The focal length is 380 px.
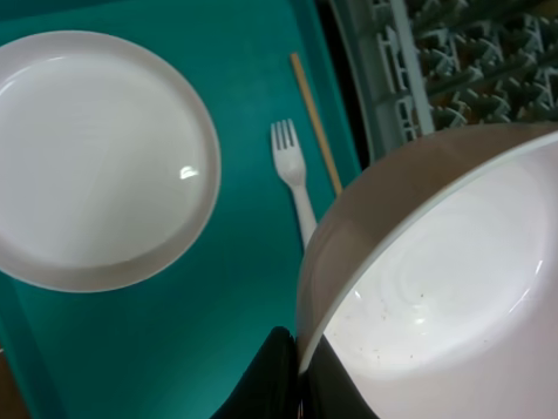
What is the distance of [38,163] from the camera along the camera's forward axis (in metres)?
0.286

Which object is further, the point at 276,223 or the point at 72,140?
the point at 276,223

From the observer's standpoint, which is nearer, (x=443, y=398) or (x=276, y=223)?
(x=443, y=398)

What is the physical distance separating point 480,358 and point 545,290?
3.4 cm

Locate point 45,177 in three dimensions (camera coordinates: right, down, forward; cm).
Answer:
(-17.2, -2.3, 28.8)

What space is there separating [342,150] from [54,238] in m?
0.239

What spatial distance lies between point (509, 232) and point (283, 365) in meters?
0.096

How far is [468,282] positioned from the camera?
0.131 m

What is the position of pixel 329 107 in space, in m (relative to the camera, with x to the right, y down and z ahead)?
(0.045, -0.089, 0.330)

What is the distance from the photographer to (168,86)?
0.971ft

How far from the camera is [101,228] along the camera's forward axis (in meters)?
0.298

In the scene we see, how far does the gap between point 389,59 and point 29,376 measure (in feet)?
1.164

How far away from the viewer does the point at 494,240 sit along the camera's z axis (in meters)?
0.125

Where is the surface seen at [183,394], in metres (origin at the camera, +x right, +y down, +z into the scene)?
(-0.080, 0.156, 0.324)

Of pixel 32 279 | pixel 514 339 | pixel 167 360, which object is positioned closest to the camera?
pixel 514 339

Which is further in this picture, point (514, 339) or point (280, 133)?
point (280, 133)

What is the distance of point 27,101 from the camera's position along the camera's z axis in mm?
281

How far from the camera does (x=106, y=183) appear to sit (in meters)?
0.298

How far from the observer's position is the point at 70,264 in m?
0.293

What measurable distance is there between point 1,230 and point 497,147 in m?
0.320

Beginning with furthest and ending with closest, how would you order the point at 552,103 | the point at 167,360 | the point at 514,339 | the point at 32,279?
the point at 552,103
the point at 167,360
the point at 32,279
the point at 514,339

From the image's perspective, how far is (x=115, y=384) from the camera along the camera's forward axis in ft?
1.020

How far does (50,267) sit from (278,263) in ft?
0.572
